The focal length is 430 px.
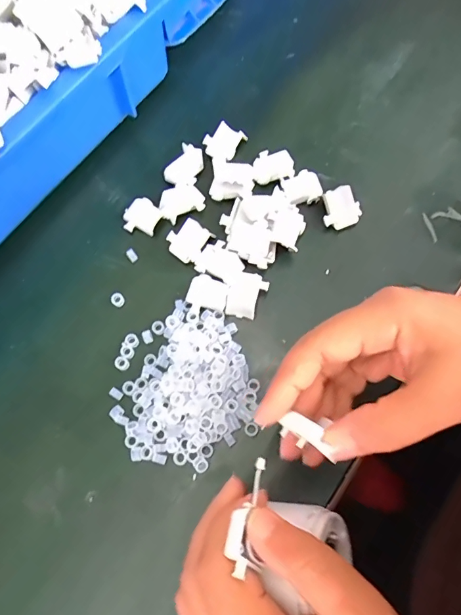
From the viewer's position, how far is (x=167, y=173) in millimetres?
356

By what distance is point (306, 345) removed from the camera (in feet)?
0.676

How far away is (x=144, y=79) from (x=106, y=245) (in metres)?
0.145

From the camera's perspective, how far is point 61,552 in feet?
0.869

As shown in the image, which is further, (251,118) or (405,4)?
(405,4)

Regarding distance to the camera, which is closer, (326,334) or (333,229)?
(326,334)

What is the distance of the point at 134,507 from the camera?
0.886 ft

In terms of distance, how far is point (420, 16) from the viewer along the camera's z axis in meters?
0.419

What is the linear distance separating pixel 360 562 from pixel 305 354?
0.211 meters

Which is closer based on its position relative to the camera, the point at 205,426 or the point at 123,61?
the point at 205,426

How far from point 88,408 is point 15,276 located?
12.9 centimetres

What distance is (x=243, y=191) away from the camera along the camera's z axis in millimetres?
338

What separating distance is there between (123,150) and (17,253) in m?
0.127

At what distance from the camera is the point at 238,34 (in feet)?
1.376

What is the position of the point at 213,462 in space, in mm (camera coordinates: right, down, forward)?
(-11, 100, 276)

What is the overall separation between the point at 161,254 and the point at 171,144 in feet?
0.349

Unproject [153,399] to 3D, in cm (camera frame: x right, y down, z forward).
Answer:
(-5.2, 6.1, 28.6)

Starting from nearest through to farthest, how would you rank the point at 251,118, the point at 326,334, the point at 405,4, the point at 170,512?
the point at 326,334 → the point at 170,512 → the point at 251,118 → the point at 405,4

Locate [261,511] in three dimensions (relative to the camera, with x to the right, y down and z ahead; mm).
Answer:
(14, 94, 196)

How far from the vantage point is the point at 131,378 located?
0.299 m

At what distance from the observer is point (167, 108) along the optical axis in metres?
0.392

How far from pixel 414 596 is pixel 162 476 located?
19.9 cm

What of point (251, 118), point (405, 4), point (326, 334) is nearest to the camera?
point (326, 334)
